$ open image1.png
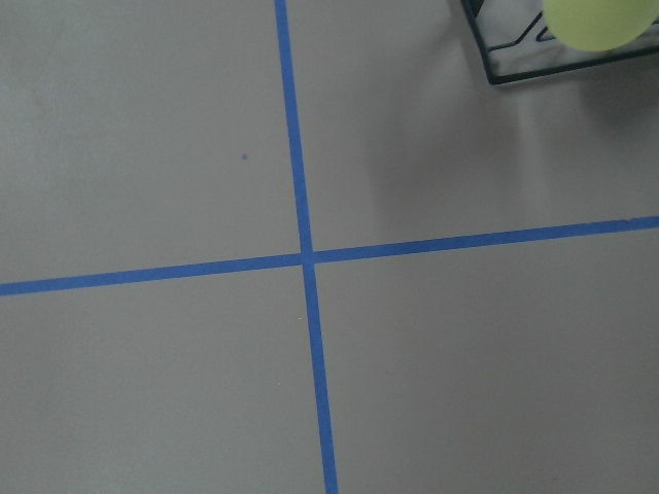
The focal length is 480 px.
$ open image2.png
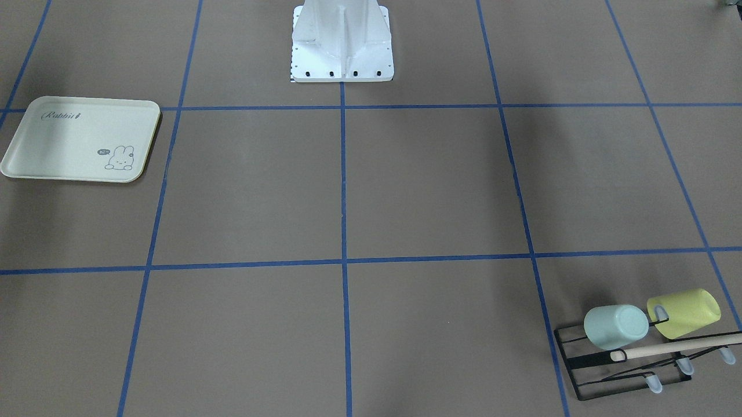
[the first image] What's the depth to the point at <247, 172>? 39.7 centimetres
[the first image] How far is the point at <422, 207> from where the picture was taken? 39.3 centimetres
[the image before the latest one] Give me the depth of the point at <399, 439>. 38.3 centimetres
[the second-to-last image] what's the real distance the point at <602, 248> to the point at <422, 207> 15.0 centimetres
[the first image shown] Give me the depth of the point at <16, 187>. 39.9 centimetres
